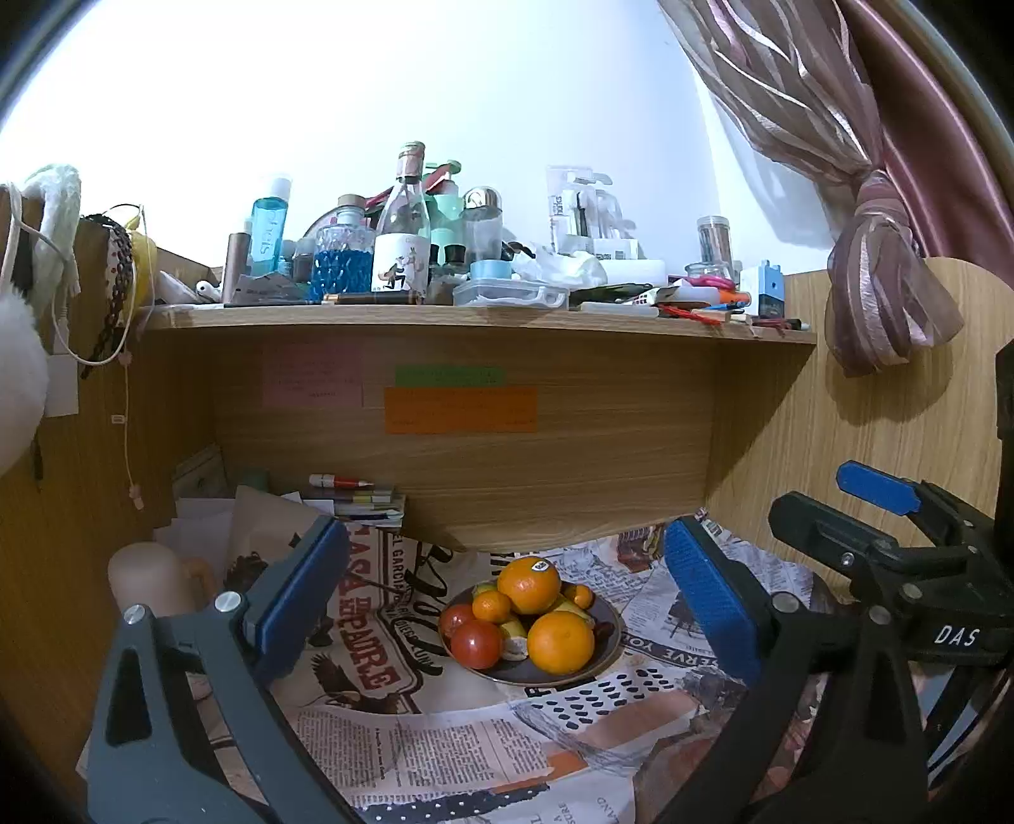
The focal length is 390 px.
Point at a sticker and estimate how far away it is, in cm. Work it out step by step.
Location: (413, 410)
Edge pixels: (384, 410), (536, 409)
Apparent size = √((536 - 384)² + (410 - 409)²) = 152 px
Real size ≈ 20.5 cm
Distance = focal length · real size / apparent size = 390 · 20.5 / 152 = 52.6 cm
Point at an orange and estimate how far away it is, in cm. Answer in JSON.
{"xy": [530, 579], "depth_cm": 36.6}
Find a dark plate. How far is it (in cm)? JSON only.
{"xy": [523, 674], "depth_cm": 30.6}
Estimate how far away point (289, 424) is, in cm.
46.7
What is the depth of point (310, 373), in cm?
46.7
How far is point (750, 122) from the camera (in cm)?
30.6
